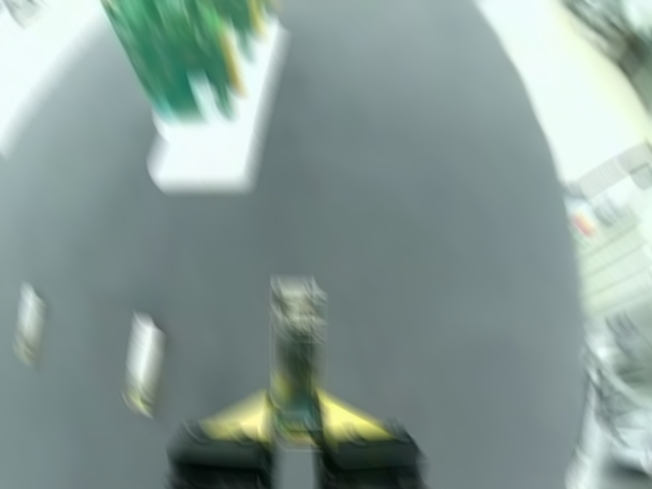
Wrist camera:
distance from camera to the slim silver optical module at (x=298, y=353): 10.3 centimetres.
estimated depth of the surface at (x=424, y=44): 33.2 centimetres.
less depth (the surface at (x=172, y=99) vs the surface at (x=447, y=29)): The surface at (x=172, y=99).
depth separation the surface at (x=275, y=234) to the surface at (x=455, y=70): 9.6 centimetres.
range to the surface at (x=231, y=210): 22.2 centimetres.
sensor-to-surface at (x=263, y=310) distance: 19.5 centimetres.
